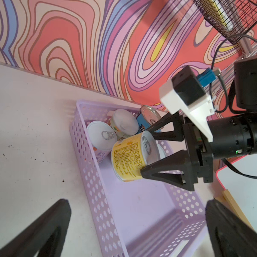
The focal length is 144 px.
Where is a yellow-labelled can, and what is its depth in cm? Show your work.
Position in the image: (126, 156)
Opposite edges: (113, 166), (157, 148)
Apparent size = √((157 − 113)² + (166 − 148)²) = 48 px
Physical size ≈ 8.8 cm
Distance = focal length × physical size / apparent size = 144 × 8.8 / 48 = 26.4 cm
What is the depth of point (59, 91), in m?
0.413
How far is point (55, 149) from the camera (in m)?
0.305
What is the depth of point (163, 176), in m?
0.227
